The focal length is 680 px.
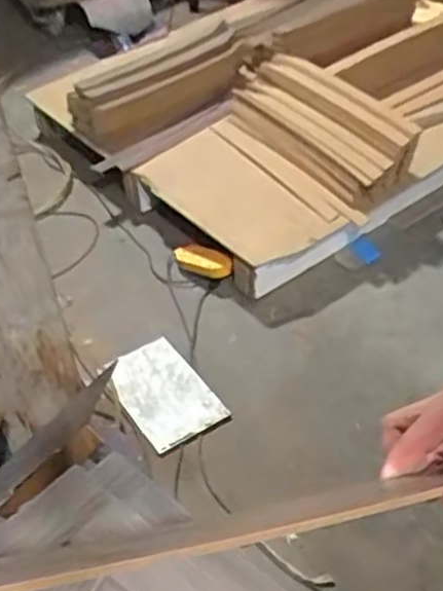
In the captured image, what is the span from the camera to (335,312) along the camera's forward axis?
1817 millimetres

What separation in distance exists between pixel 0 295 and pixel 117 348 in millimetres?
710

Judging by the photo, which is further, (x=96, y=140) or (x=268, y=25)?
(x=268, y=25)

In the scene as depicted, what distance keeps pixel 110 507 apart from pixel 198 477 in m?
0.971

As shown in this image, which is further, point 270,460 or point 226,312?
point 226,312

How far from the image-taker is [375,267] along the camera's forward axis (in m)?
1.937

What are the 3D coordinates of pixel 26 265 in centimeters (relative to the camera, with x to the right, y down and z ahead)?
(-30.0, -4.0, 106.2)

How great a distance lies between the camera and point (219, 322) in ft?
5.915

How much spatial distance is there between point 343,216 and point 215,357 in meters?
0.494

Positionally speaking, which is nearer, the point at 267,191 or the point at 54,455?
the point at 54,455

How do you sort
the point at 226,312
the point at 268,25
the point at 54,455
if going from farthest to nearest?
the point at 268,25 > the point at 226,312 > the point at 54,455

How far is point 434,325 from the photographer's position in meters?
1.850

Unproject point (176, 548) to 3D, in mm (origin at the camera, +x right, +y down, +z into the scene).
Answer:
(-20, 113, 288)

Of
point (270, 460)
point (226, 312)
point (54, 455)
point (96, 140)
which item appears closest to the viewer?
point (54, 455)

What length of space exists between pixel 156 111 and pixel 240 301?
68.5 centimetres

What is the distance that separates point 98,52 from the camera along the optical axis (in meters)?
2.826

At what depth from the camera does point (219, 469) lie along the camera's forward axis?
148.9 centimetres

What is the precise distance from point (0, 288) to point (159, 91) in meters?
1.274

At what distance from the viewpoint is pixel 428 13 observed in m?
2.551

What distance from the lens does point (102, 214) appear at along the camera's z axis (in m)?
2.116

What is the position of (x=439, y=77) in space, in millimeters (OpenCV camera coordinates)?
(670, -643, 2336)

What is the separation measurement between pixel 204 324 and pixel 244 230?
26.9 cm

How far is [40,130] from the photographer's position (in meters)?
2.433
